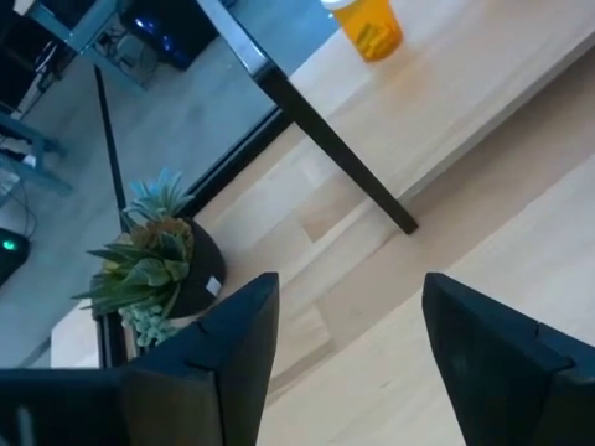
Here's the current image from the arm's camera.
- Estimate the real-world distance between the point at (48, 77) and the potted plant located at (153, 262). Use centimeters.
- About 443.1 centimeters apart.
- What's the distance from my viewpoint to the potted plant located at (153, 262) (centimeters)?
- It's 33.1 centimeters away.
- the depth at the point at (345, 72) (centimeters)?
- Its depth is about 35.5 centimeters.
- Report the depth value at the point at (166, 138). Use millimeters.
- Around 2408 millimeters.
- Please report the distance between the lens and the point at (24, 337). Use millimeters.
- The depth is 2469 millimeters.
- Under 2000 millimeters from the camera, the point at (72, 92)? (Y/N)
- N
